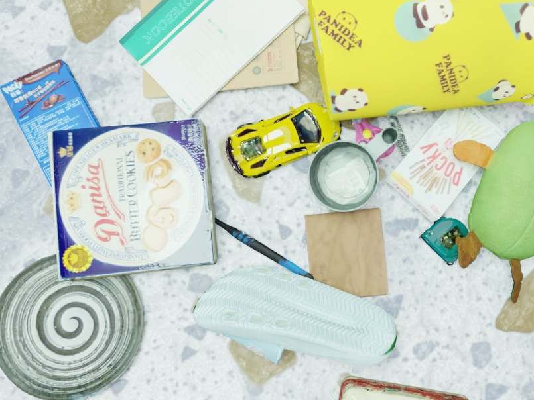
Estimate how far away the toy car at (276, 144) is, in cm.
79.7
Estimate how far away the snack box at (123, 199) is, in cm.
74.4
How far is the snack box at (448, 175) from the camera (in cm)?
80.5
